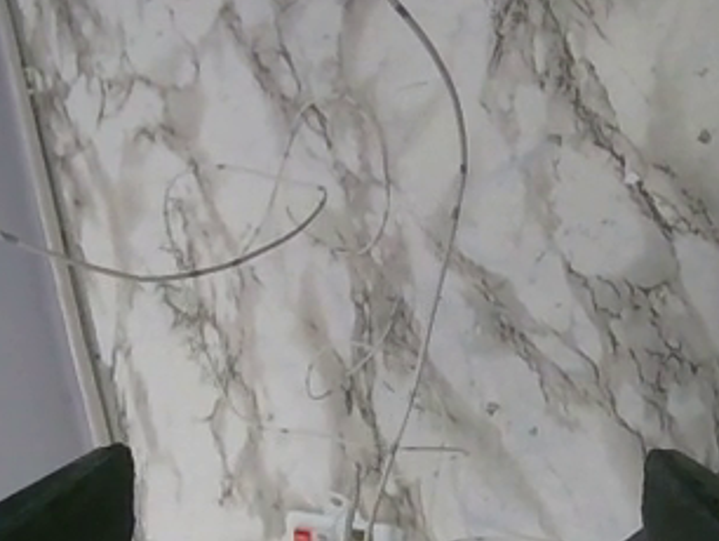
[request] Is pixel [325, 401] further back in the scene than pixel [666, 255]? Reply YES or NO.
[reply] YES.
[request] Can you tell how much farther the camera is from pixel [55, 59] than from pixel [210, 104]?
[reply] 3.8 in.
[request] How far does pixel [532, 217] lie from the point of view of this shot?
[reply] 18.1 in.
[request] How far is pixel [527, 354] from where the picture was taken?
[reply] 18.0 in.
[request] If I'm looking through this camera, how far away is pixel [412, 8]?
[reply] 20.0 in.
